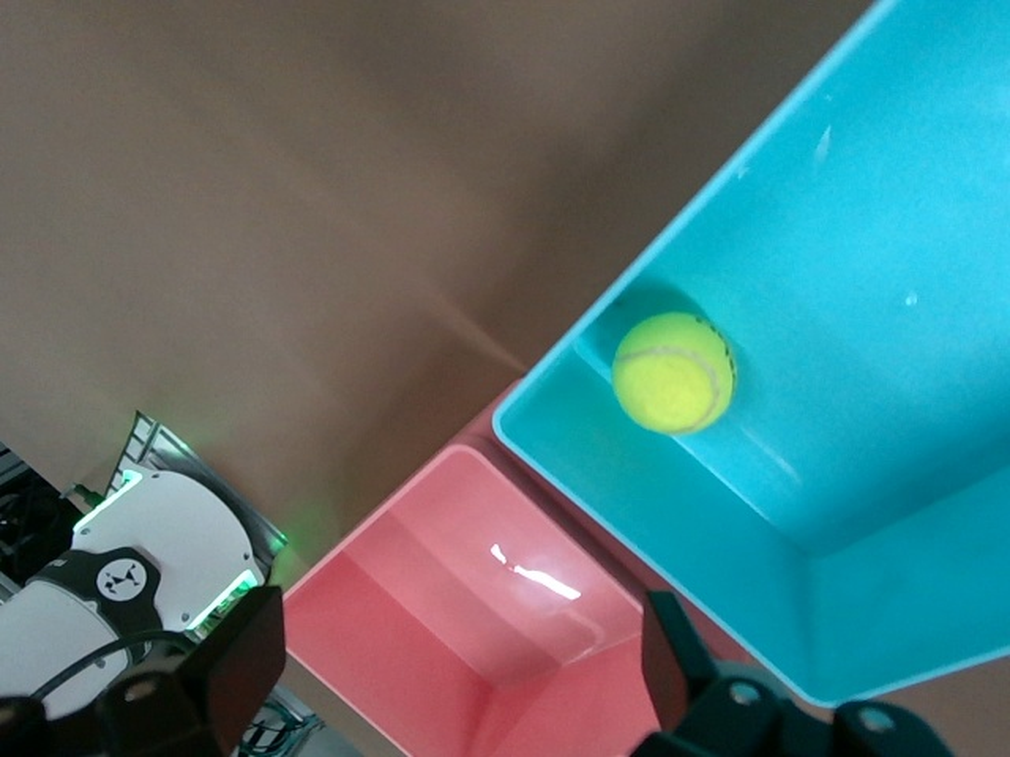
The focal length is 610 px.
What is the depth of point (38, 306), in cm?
56.2
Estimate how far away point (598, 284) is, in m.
0.38
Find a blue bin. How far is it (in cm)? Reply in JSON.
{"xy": [832, 521], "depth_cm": 37.1}
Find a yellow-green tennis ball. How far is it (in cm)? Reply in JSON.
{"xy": [674, 371], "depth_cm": 31.3}
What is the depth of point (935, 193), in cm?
28.4
